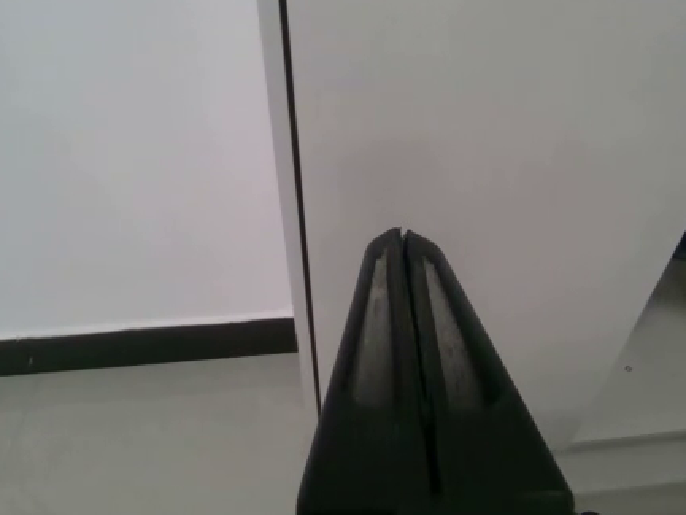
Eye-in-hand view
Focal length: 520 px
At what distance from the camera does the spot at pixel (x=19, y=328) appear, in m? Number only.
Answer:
0.63
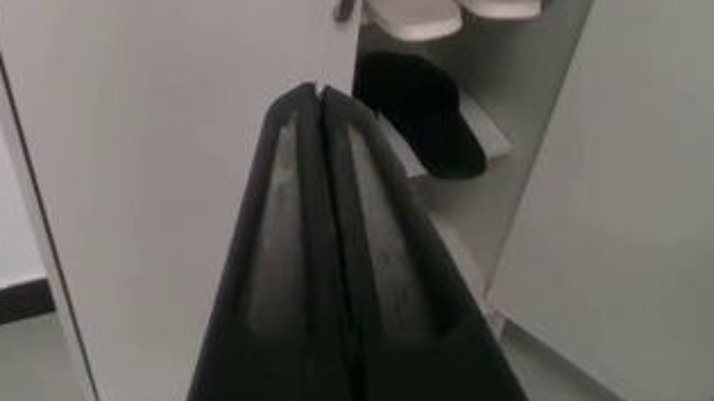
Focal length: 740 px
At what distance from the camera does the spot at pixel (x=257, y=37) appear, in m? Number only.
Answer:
0.44
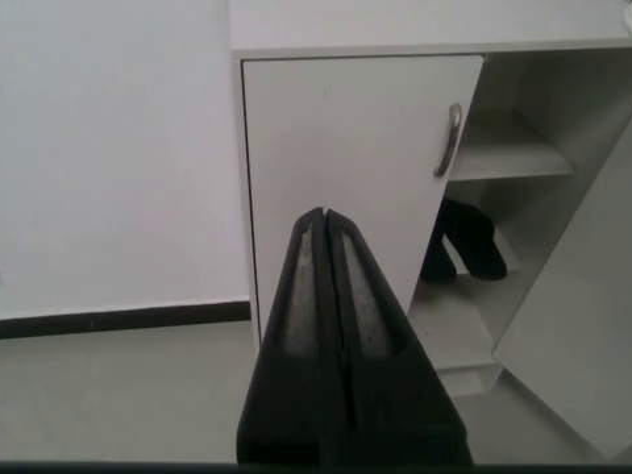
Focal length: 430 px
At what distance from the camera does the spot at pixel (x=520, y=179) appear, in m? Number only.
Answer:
0.72
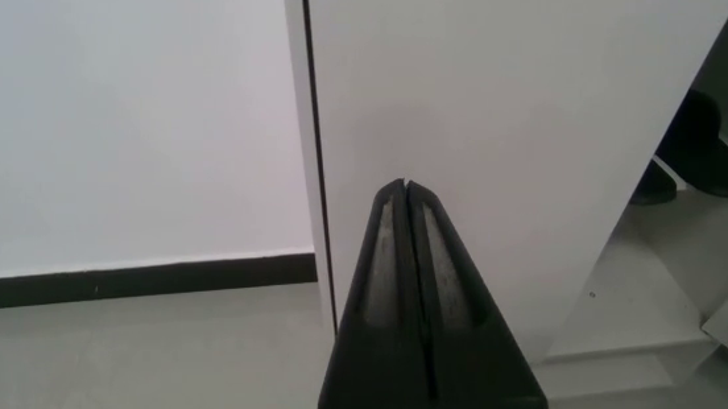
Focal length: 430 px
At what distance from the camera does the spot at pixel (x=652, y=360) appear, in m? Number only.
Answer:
0.57
